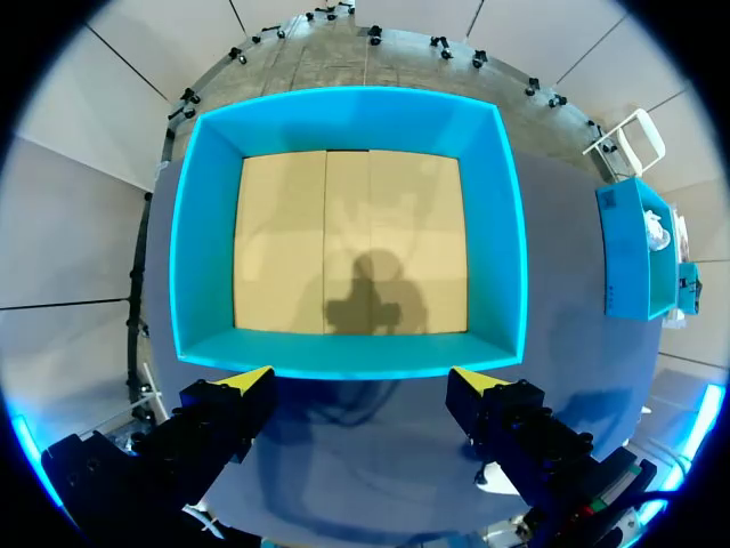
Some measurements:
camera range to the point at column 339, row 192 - 34 cm
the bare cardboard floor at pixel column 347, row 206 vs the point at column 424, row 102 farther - the bare cardboard floor at pixel column 347, row 206
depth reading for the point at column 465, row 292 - 34 cm
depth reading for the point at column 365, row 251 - 34 cm
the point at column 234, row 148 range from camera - 30 cm
